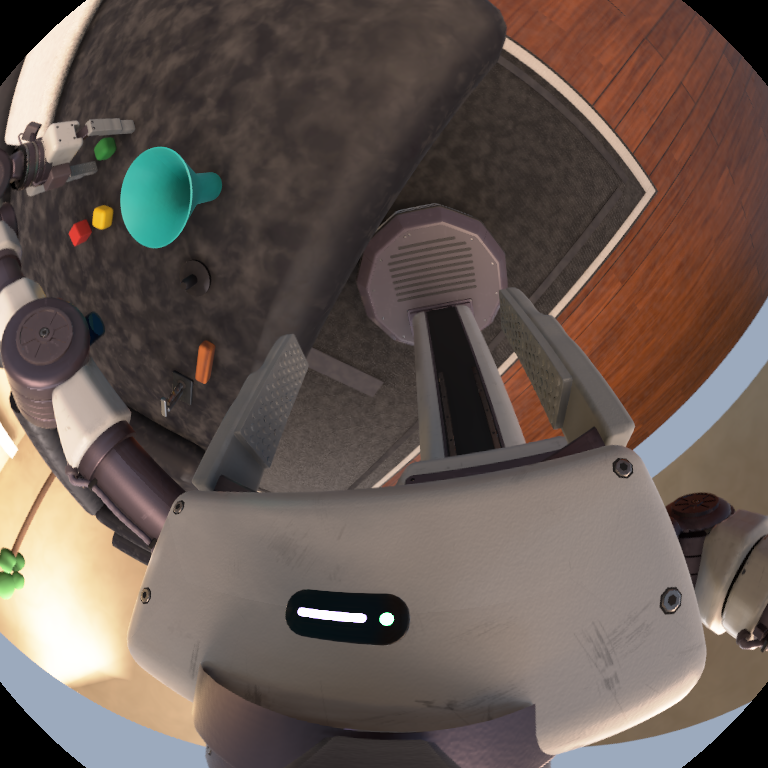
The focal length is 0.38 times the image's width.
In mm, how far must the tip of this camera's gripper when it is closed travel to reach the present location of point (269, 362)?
63

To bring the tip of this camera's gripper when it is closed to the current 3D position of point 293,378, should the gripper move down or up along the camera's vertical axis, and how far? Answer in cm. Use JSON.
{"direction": "down", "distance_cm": 2.5}

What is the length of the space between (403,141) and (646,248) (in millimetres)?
1447

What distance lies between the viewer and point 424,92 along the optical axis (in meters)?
0.217

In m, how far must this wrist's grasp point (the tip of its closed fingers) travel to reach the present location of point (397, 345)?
1.211

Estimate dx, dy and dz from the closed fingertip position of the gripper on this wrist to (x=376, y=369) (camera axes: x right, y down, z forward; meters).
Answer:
(-0.043, -0.044, 1.293)

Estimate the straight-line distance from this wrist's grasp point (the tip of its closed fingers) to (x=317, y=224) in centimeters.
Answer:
27.0

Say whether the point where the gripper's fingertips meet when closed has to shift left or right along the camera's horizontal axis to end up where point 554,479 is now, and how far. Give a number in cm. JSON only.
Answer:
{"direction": "right", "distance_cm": 2.2}

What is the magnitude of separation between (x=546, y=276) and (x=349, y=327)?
2.984 feet

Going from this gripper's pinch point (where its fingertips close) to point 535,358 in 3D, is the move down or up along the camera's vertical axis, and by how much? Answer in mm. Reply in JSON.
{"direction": "down", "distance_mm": 19}

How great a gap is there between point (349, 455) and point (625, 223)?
2.045 m

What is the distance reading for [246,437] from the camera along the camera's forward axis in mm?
97

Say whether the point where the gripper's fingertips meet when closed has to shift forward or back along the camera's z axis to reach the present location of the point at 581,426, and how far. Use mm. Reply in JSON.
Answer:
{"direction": "back", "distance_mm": 74}

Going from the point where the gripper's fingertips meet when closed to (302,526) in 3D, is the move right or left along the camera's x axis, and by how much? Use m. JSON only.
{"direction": "left", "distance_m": 0.021}

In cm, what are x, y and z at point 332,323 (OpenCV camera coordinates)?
(-23.2, -27.2, 128.4)

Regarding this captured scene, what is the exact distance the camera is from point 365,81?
0.669 ft

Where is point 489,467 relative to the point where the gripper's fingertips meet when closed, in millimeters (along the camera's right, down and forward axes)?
(97, 109, 123)

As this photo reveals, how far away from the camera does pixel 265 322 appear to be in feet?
1.369

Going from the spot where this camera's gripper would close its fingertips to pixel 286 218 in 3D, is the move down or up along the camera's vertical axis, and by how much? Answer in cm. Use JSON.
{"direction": "up", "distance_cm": 18.3}

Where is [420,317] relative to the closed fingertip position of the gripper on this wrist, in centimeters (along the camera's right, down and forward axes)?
(11.3, -19.0, 79.1)
